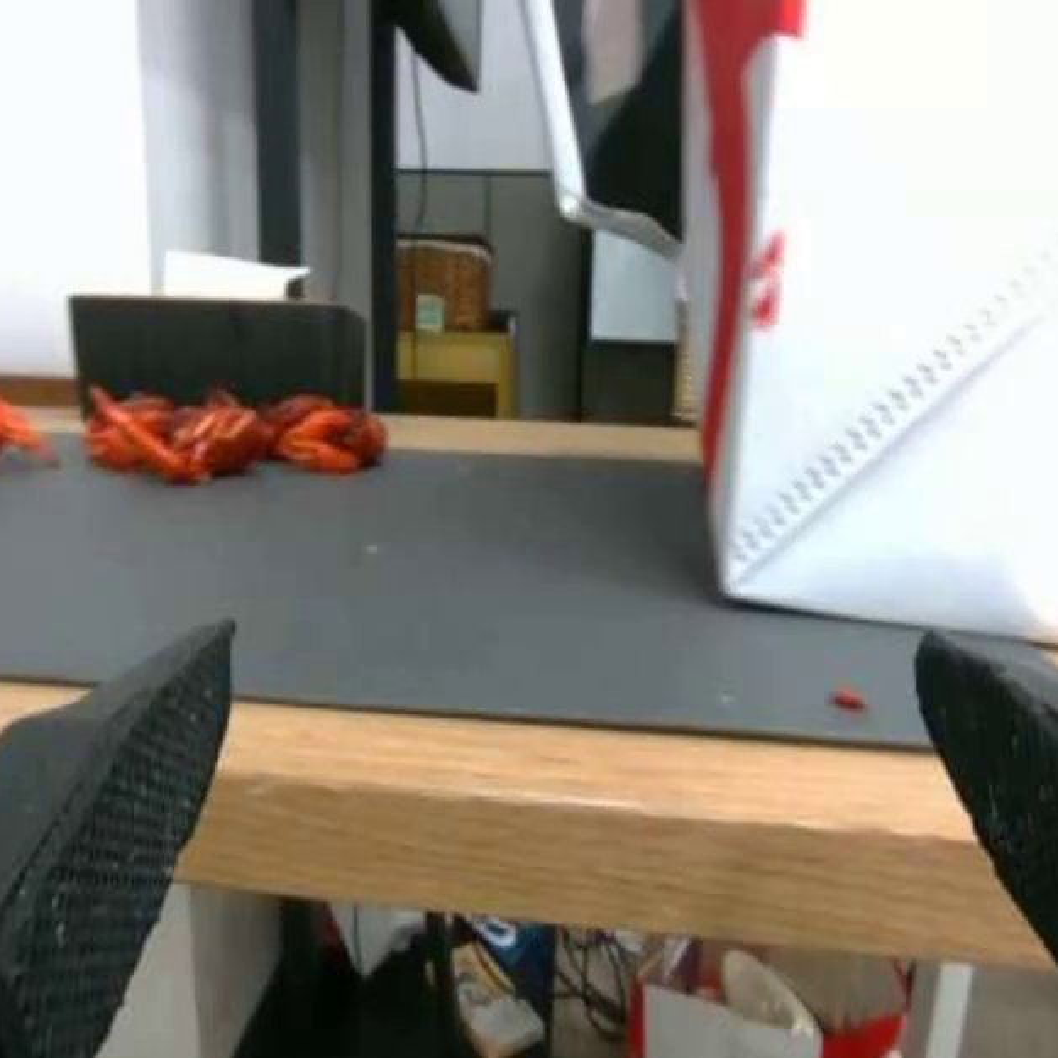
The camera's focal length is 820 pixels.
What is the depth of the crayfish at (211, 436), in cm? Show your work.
Physical size ≈ 17.9 cm
Edges: (85, 433), (384, 441)
Size in pixels = √((384 − 85)² + (441 − 433)²) = 299 px
Depth = focal length × physical size / size in pixels = 820 × 17.9 / 299 = 49.1 cm
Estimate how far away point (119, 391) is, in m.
0.694
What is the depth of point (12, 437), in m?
0.469
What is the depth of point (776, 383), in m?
0.260
